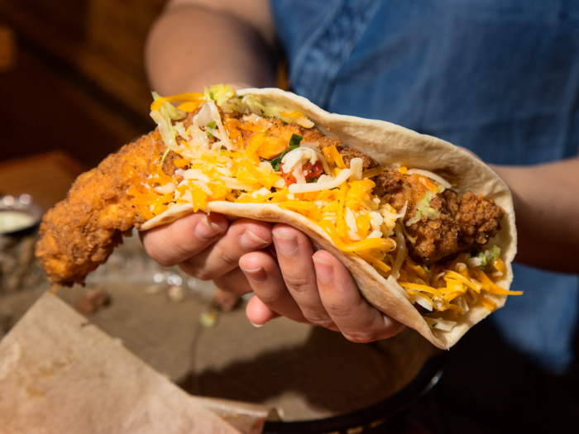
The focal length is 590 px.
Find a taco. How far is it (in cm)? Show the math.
Pixel: (311, 188)
Edge pixels: (83, 174), (513, 237)
Size in pixels = √((513 − 83)² + (237 − 174)²) = 435 px
True size ≈ 23.3 cm
Distance from the camera = focal length × true size ÷ size in pixels = 590 × 23.3 ÷ 435 = 31.6 cm
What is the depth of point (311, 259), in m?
0.309
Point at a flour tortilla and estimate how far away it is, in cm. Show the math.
Pixel: (385, 155)
Edge pixels: (240, 92), (511, 257)
Size in pixels = √((511 − 240)² + (257 − 92)²) = 317 px
True size ≈ 16.6 cm
Distance from the camera = focal length × true size ÷ size in pixels = 590 × 16.6 ÷ 317 = 30.9 cm
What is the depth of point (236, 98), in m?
0.323
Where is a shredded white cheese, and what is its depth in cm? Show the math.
Pixel: (321, 183)
Edge pixels: (289, 192), (351, 174)
Size in pixels = √((351 − 289)² + (192 − 174)²) = 65 px
True size ≈ 3.1 cm
Distance from the camera = focal length × true size ÷ size in pixels = 590 × 3.1 ÷ 65 = 28.1 cm
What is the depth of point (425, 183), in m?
0.320
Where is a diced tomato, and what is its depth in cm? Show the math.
Pixel: (307, 171)
Edge pixels: (284, 178), (322, 167)
Size in pixels = √((322 − 284)² + (178 − 167)²) = 40 px
True size ≈ 2.0 cm
Distance from the camera = focal length × true size ÷ size in pixels = 590 × 2.0 ÷ 40 = 29.5 cm
